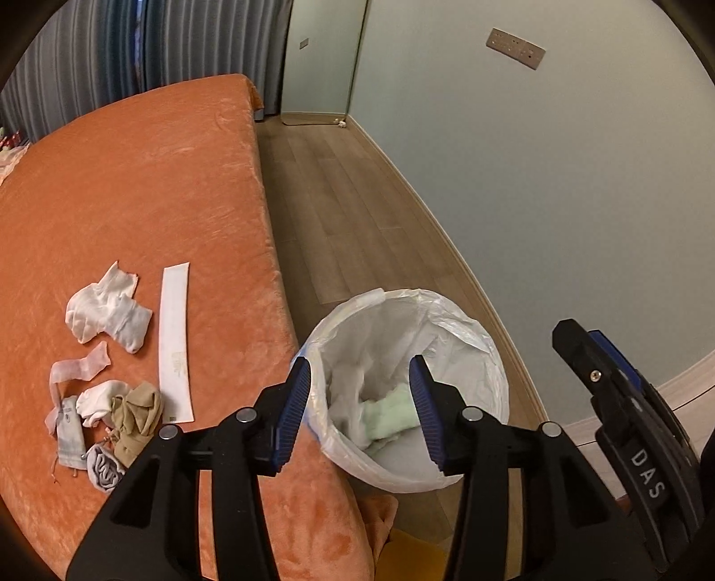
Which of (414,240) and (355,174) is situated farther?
(355,174)

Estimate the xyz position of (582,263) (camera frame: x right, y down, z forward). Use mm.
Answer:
(672, -80, 622)

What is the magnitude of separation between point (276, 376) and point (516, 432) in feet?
0.918

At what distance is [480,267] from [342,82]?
1.603 meters

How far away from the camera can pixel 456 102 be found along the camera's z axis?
88.7 centimetres

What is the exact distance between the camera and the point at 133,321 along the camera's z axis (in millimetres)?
254

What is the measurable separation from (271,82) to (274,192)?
37.98 inches

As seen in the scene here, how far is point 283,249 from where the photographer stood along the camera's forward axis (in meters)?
1.017

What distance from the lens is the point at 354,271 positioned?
3.411ft

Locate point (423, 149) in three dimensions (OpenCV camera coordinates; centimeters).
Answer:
(30.8, -67.4, 116.9)

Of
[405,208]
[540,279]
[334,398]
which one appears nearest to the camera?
[334,398]

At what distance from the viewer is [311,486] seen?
23.7 cm

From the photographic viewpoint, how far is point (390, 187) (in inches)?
55.20

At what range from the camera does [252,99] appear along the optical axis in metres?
0.978

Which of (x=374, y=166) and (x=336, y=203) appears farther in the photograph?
(x=374, y=166)

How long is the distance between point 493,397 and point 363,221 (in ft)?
3.320

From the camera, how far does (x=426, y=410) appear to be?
3.60 inches

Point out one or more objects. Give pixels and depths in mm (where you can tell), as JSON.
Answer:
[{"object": "white-lined trash bin", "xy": [464, 330], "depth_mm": 358}, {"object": "tan wad", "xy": [136, 420]}, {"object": "white paper strip", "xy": [175, 339], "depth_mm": 283}, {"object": "orange bed", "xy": [134, 187], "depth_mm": 409}]
